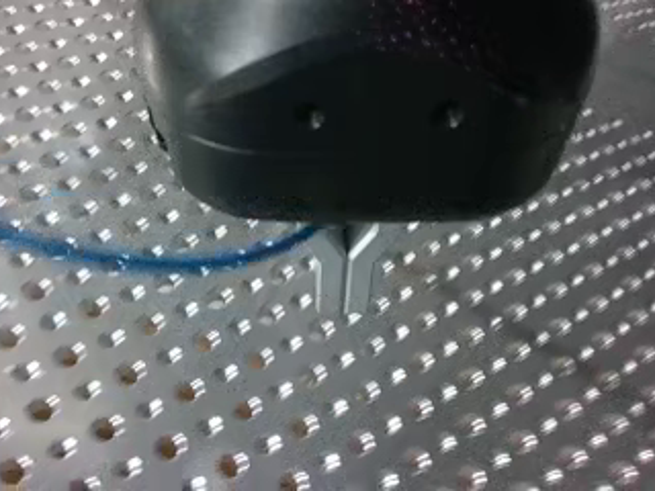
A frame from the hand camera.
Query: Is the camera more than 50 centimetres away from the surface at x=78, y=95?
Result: no
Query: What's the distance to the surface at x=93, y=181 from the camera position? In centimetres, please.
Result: 24.7 centimetres
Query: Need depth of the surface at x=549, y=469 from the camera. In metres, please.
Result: 0.224 metres
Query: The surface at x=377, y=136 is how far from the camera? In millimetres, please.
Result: 85 millimetres
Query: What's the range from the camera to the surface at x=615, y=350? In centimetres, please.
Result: 27.0 centimetres
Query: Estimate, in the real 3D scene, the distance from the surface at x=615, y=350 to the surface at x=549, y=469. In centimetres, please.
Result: 7.1 centimetres
